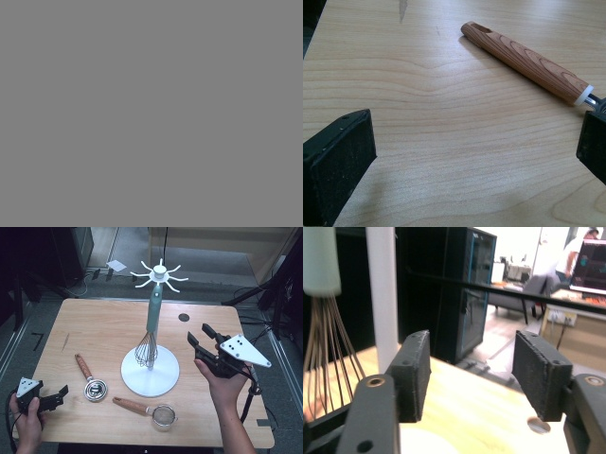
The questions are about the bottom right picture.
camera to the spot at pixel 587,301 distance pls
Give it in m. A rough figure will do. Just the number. 1.3
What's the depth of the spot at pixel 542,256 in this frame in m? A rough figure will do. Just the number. 4.3
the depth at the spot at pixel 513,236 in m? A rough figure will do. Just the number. 4.5
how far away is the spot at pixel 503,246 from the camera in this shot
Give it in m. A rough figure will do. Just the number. 4.6
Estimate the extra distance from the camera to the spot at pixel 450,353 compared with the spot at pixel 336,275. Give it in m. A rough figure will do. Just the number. 1.6
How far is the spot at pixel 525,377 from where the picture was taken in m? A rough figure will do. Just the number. 0.1
